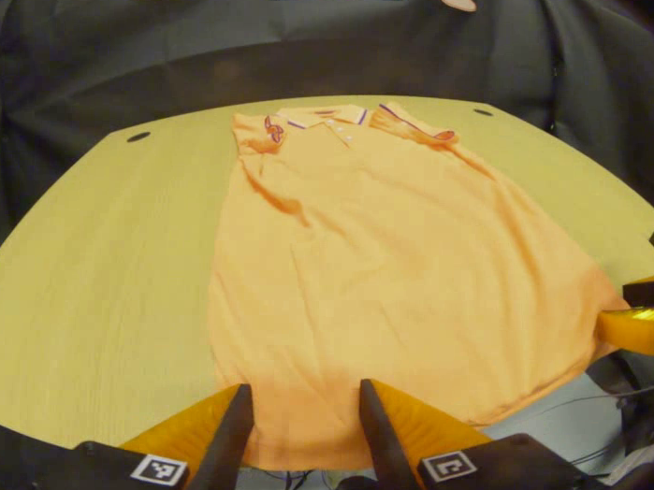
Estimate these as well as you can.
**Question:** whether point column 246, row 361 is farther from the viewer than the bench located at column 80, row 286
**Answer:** No

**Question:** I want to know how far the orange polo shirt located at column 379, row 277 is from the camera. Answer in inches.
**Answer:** Depth: 8.7 in.

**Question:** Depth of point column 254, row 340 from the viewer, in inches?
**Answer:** Looks like 7.2 in.

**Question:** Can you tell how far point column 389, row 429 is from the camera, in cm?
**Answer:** Approximately 9.3 cm.

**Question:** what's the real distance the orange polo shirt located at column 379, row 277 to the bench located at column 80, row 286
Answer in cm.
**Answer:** Looks like 27.7 cm.

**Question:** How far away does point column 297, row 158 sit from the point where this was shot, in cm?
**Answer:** I'd say 37.7 cm.

